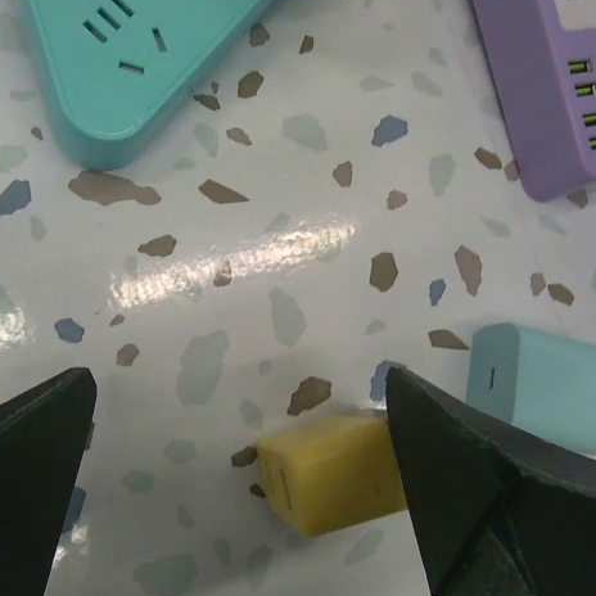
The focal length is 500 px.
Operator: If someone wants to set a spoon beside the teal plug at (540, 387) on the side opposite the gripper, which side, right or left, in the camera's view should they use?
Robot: Right.
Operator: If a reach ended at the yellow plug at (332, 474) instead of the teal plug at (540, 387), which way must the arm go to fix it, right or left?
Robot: Right.
